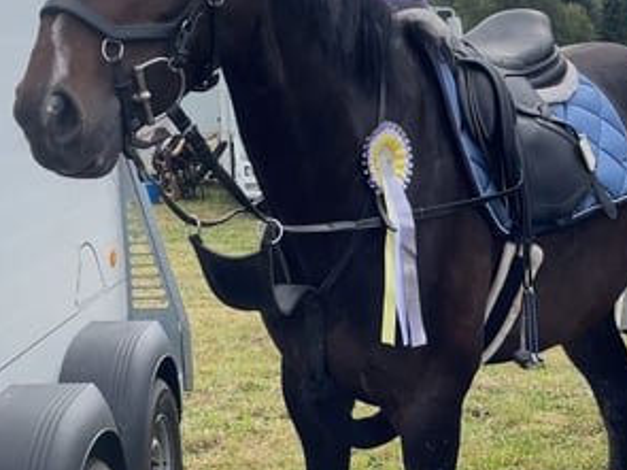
> Roughly how far is the horse located at (362, 192) from the rosette ribbon located at (396, 235) in the actual scene in m?
0.12 m
> I'd like the distance from the camera to the horse located at (362, 192). Use m.
2.32 m
> Which is farther from the spot the photo was taken from, the spot at pixel (513, 313) or the spot at pixel (251, 98)?
The spot at pixel (513, 313)
> Tell me the distance between the camera and the rosette ribbon located at (396, 235). Use m.
2.26 m
